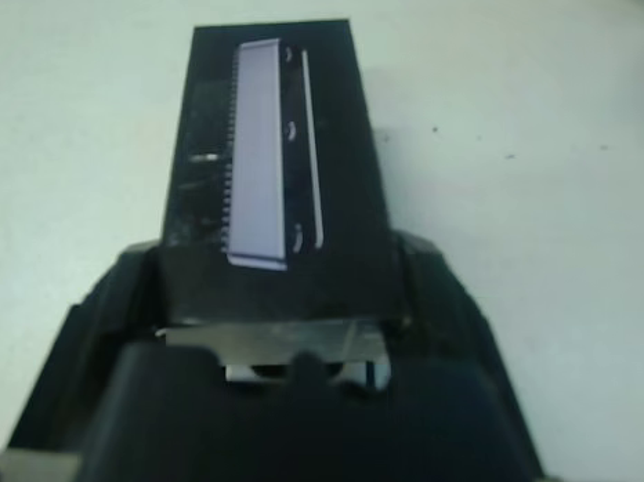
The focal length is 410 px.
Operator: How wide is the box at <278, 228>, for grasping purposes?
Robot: 5.3cm.
